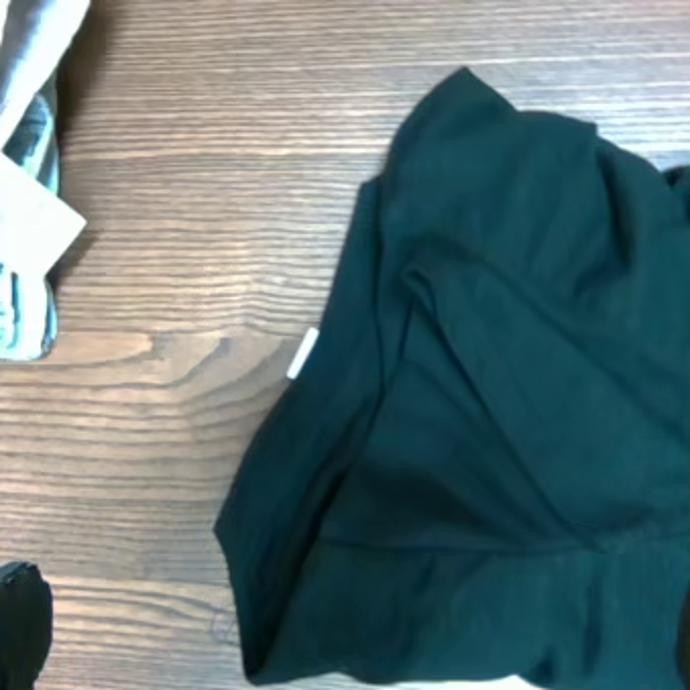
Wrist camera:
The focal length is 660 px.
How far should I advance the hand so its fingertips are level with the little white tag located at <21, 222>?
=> The little white tag located at <21, 222>: 20.9 cm.
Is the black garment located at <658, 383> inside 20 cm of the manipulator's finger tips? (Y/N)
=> N.
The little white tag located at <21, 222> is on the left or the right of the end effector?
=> The answer is left.
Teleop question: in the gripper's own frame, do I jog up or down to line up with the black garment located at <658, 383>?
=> Move down.
